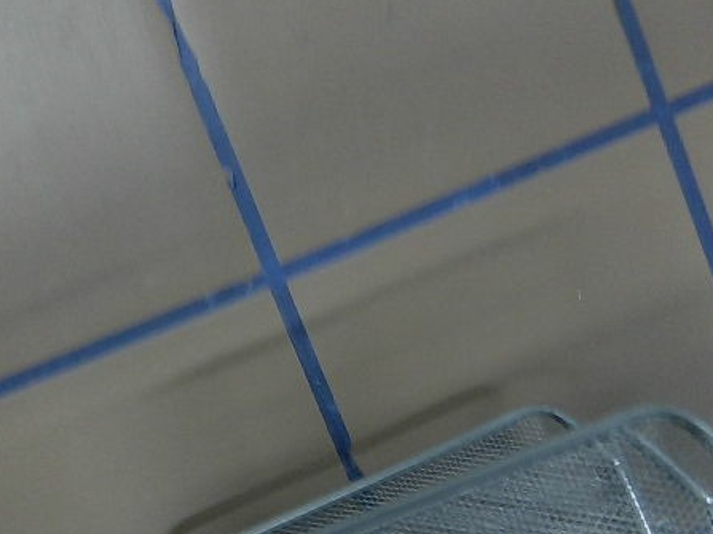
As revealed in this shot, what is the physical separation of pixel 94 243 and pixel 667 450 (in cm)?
35.1

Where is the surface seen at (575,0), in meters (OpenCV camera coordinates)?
(0.123, -0.150, 0.431)

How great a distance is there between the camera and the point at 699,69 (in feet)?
1.434

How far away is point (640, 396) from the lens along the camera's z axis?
0.436 metres

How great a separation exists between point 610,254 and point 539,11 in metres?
0.143

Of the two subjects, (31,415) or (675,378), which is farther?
(675,378)

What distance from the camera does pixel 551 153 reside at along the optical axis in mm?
431

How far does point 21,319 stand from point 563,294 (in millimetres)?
309

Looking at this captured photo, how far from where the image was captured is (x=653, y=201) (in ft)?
1.429

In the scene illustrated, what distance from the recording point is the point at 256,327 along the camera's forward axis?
41.9 cm

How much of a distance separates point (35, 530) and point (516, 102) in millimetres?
366

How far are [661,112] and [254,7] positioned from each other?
9.37 inches

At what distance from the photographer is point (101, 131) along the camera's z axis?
412mm

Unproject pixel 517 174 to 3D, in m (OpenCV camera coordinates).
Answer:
(0.091, -0.052, 0.430)

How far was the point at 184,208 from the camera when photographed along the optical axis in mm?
416

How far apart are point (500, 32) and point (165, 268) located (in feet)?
0.758

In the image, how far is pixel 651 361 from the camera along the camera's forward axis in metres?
0.436

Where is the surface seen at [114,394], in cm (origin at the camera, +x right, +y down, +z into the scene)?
(-13.8, 7.2, 41.4)

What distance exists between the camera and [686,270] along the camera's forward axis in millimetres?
437
